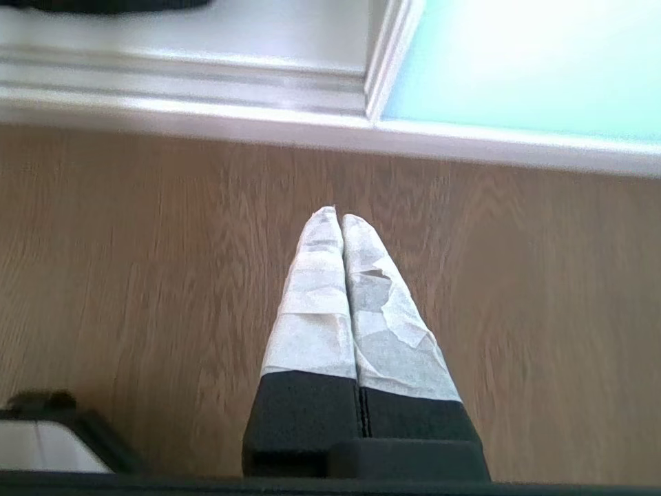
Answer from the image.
Checking: how far is point (529, 361) from my camera right now? Give it in mm. Leave out the unit. -> 748
Checking: how far is point (432, 124) from my camera right now? Give it in mm. Leave out the unit. -> 709
Checking: how far is point (273, 282) from my camera right now? Give it in mm. Leave out the unit. -> 719
Checking: how far is point (95, 69) from my camera right now? Give it in mm. Leave out the unit. -> 688
Checking: how far is point (635, 258) from my camera right now? Give it in mm. Leave out the unit. -> 803
Checking: how far is point (5, 87) from my camera right now? Give it in mm. Leave out the unit. -> 667
How much distance separates the camera from point (63, 291)? Give it in mm. Leave out the unit. -> 680
